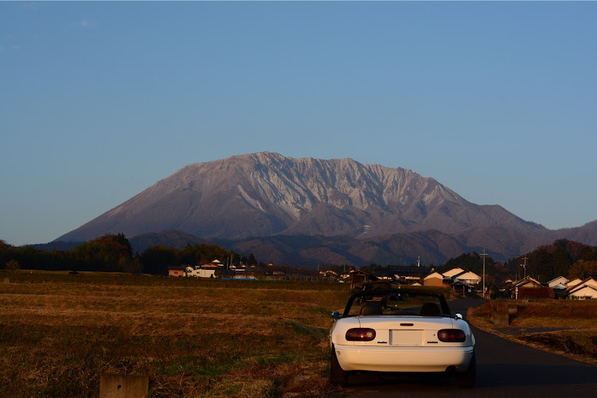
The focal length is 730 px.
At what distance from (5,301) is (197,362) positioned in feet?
118

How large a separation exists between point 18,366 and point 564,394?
10.4m

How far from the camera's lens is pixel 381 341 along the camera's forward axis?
10344mm

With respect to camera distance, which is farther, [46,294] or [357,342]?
[46,294]

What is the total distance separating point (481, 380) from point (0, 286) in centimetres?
6184

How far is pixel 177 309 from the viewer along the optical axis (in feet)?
154

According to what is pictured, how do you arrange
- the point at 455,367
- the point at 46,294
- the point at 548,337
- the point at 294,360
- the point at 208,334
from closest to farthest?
the point at 455,367, the point at 294,360, the point at 548,337, the point at 208,334, the point at 46,294

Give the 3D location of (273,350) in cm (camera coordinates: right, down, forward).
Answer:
(-64, 387, 1867)

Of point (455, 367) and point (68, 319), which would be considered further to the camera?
point (68, 319)

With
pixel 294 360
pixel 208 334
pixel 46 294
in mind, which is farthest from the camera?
pixel 46 294

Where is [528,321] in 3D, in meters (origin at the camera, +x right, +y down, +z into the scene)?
(12.40, 6.60, 39.50)

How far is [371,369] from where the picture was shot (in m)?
10.4

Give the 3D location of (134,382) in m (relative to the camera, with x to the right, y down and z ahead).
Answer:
(-2.51, 2.82, 11.23)

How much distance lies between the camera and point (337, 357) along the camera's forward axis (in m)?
10.7

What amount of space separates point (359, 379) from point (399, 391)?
4.44ft

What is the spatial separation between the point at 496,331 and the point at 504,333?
1482 mm

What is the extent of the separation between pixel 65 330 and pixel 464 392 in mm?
22570

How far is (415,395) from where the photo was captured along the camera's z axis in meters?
10.4

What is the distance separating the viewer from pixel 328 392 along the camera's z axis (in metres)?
10.6

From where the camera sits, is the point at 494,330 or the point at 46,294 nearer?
the point at 494,330

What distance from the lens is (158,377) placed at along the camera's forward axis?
1187 cm

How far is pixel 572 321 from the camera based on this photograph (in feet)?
131

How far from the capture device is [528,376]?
1285 cm
